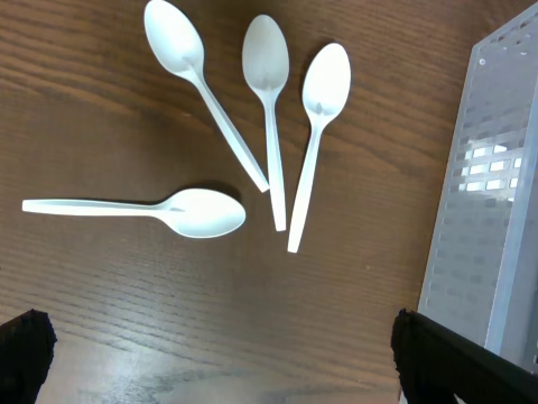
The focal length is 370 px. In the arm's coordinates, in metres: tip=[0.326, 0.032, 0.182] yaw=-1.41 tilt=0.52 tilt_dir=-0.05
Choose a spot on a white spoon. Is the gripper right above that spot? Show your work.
White spoon: at (202, 213)
Going straight down, the gripper lands at: (189, 257)
Error right in the image ≈ 0.010 m
Error up in the image ≈ 0.034 m
Image right, in the arm's axes = (cos(yaw), sin(yaw)) = (cos(-1.41), sin(-1.41)) = (0.160, -0.987)
Image up, in the arm's axes = (-sin(yaw), cos(yaw)) = (0.987, 0.160)
Move = error right × image right + error up × image up = 0.010 × (0.160, -0.987) + 0.034 × (0.987, 0.160) = (0.035, -0.004) m
Target = tip + move = (0.326, 0.032) + (0.035, -0.004) = (0.361, 0.028) m
Length of the move = √(0.035² + (-0.004)²) = 0.035 m
Lined up (within 0.02 m)? 0.035 ≥ 0.02, so no
